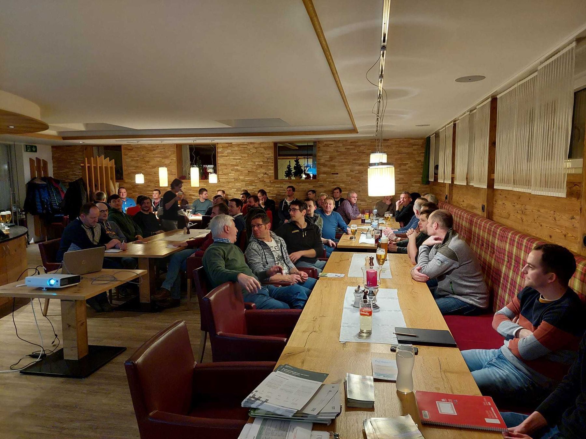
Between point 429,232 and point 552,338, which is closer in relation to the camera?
point 552,338

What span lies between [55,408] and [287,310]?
6.14 feet

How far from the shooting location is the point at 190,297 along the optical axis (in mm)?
5500

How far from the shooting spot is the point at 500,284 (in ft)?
11.4

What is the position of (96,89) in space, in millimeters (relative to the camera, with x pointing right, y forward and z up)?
(-2361, 4699, 1564)

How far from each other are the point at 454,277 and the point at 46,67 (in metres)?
4.31

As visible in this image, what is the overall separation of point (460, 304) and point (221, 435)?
2533mm

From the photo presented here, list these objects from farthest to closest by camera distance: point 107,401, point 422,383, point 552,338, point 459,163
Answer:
1. point 459,163
2. point 107,401
3. point 552,338
4. point 422,383

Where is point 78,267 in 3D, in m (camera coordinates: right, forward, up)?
(-2.01, 3.67, -0.45)

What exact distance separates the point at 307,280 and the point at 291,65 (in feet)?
7.06

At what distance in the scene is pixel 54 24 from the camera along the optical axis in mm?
2721

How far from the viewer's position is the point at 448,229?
368 cm

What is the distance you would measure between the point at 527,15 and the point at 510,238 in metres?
1.87

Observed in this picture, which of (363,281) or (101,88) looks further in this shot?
(101,88)

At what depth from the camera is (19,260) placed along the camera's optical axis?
554cm

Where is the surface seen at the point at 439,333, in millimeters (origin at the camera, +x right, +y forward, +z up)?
(783, 2086, -608)

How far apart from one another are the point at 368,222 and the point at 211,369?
6.34 m

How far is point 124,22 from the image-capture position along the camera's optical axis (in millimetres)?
2682

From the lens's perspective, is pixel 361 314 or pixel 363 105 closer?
pixel 361 314

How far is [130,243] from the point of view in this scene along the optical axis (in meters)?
5.62

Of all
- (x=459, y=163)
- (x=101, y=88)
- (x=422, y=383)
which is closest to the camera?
(x=422, y=383)

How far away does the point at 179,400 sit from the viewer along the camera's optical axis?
69.6 inches

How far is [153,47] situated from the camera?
3197 mm
